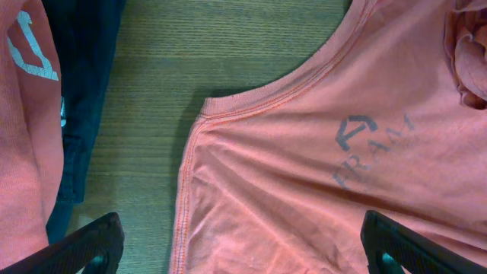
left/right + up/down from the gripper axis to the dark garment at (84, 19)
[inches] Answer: left by 4.3 inches / up by 2.8 inches
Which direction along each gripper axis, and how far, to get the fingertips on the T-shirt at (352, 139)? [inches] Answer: right by 4.1 inches / down by 1.3 inches / forward by 5.4 inches
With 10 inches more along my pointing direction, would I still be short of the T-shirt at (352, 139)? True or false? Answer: false
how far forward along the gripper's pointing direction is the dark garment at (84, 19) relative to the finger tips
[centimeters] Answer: 11.7 centimeters
